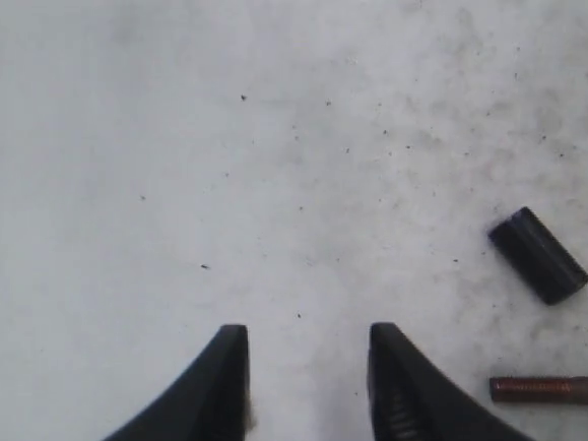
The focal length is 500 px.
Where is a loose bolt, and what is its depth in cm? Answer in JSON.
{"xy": [562, 388], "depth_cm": 17.7}
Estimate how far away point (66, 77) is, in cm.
23.5
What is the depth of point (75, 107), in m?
0.232
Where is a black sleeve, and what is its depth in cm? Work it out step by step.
Position in the image: (539, 255)
Edge pixels: (519, 274), (557, 240)
Apparent size = √((557 − 519)² + (274 − 240)²) = 51 px
Physical size ≈ 1.8 cm
Depth = focal length × physical size ÷ apparent size = 500 × 1.8 ÷ 51 = 17.6 cm
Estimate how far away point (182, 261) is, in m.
0.212
